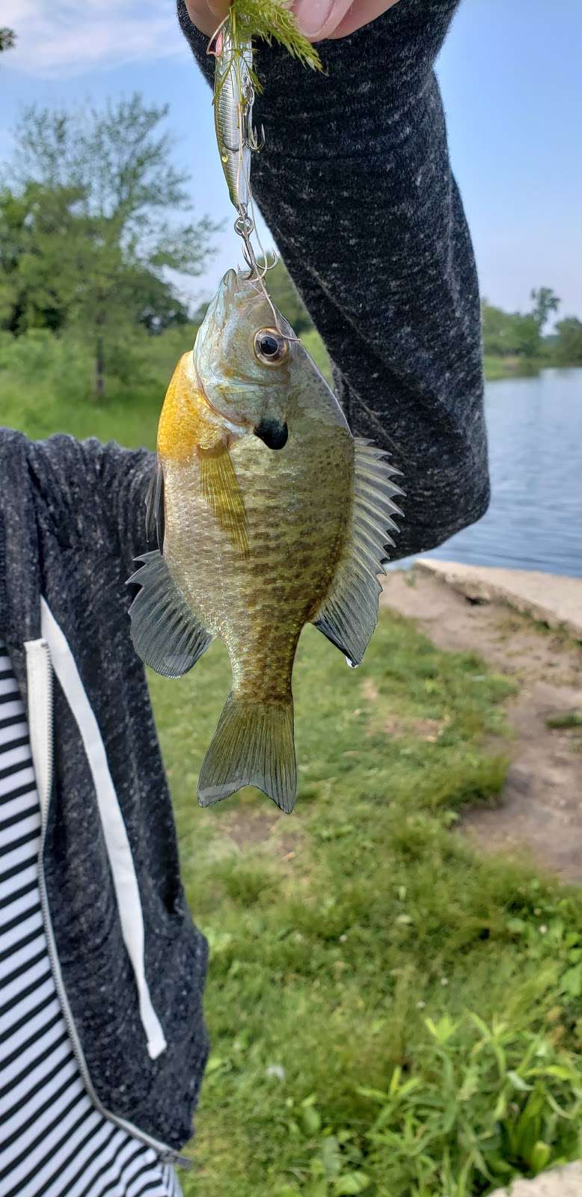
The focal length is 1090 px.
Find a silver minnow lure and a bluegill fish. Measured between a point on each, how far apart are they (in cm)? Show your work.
Silver minnow lure: pixel (235, 114), depth ≈ 30.7 cm
Bluegill fish: pixel (255, 530), depth ≈ 31.8 cm
Offset across the image ≈ 11.7 cm
Depth offset = 31.8 - 30.7 = 1.1 cm
Total distance = sqrt(offset across the image^2 + depth offset^2) = sqrt(11.7^2 + 1.1^2) = 11.8 cm
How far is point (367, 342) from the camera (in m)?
0.399
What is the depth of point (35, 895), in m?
0.429
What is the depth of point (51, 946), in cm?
42.8
